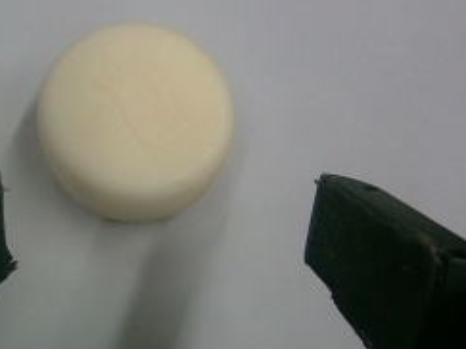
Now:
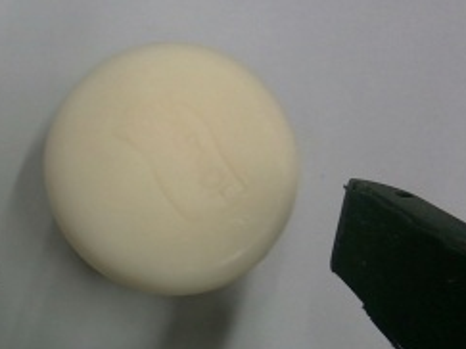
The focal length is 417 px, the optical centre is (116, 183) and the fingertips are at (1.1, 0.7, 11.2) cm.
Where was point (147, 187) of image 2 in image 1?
[116, 122]
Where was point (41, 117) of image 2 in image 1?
[36, 87]
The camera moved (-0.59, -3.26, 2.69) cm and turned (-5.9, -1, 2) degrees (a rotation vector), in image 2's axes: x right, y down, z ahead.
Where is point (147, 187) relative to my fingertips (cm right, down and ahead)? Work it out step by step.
Match in image 1: (116, 122)
Lens distortion: small
Without the rotation = (116, 122) rotated by (5.9, 1, -2) degrees = (120, 77)
Parallax in y = 77 − 187 = -110 px
Pixels from centre = 77 − 183 = -106 px
Depth = (focal length × move down − pixels from centre × move ahead) ÷ parallax = (417 × (-3.26) − (-106) × 2.69) ÷ (-110) = (-1359.42 − (-285.14)) ÷ (-110) = -1074.28 ÷ (-110) = 9.8 cm
Right of the camera = (x − centre x) × depth ÷ focal length = (147 − 116) × 9.8 ÷ 417 = 0.7 cm
Down from the camera = (y − centre y) × depth ÷ focal length = (187 − 183) × 9.8 ÷ 417 = 0.1 cm
Offset = (right, down, depth) − fingertips = (0.7, 0.1, 9.8) − (1.1, 0.7, 11.2) = (-0.4, -0.6, -1.4) cm
Between the fingers? yes
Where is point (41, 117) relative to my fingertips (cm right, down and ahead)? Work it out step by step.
Match in image 1: (36, 87)
Lens distortion: small
Without the rotation = (36, 87) rotated by (5.9, 1, -2) degrees = (37, 44)
Parallax in y = 44 − 117 = -73 px
Pixels from centre = 44 − 183 = -139 px
Depth = (focal length × move down − pixels from centre × move ahead) ÷ parallax = (417 × (-3.26) − (-139) × 2.69) ÷ (-73) = (-1359.42 − (-373.91)) ÷ (-73) = -985.51 ÷ (-73) = 13.5 cm
Right of the camera = (x − centre x) × depth ÷ focal length = (41 − 116) × 13.5 ÷ 417 = -2.4 cm
Down from the camera = (y − centre y) × depth ÷ focal length = (117 − 183) × 13.5 ÷ 417 = -2.1 cm
Offset = (right, down, depth) − fingertips = (-2.4, -2.1, 13.5) − (1.1, 0.7, 11.2) = (-3.5, -2.8, 2.3) cm
Between the fingers? no
